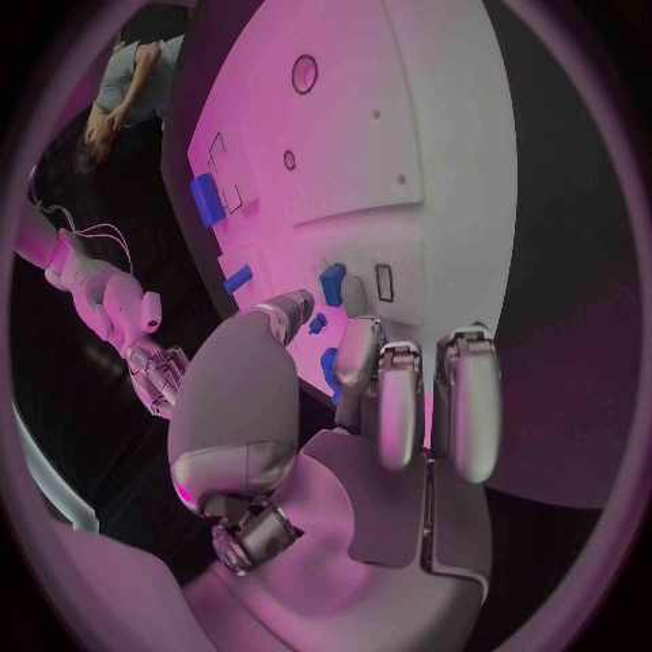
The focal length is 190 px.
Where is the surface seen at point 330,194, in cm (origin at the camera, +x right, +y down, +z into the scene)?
(0.1, -6.9, 10.9)

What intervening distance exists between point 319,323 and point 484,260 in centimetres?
15.7

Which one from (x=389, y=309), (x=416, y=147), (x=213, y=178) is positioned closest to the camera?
(x=416, y=147)

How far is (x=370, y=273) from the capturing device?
0.125 meters

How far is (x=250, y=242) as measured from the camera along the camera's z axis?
0.210m

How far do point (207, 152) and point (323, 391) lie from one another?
0.345 metres

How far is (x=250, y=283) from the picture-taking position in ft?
0.819

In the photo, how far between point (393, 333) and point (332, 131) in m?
0.123

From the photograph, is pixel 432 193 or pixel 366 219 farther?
pixel 366 219

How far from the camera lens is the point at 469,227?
7.5 cm

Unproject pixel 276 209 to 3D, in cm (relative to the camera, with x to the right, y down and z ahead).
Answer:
(-4.8, -8.7, 15.4)

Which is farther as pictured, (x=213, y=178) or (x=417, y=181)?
(x=213, y=178)

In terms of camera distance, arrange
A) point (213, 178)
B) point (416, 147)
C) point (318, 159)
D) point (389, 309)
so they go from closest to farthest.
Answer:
1. point (416, 147)
2. point (318, 159)
3. point (389, 309)
4. point (213, 178)

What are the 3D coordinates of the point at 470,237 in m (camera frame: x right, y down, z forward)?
(0.075, -0.038, 0.076)

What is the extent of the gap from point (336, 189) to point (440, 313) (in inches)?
3.68

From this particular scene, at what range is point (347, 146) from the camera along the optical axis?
85mm

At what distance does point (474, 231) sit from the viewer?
0.073 metres

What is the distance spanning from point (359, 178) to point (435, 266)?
0.061 meters

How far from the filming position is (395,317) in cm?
13.0

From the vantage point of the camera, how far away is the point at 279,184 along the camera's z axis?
0.422 feet

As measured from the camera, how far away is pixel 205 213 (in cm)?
18.8

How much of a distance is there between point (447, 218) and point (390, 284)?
0.165 feet

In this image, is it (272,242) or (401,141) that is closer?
(401,141)
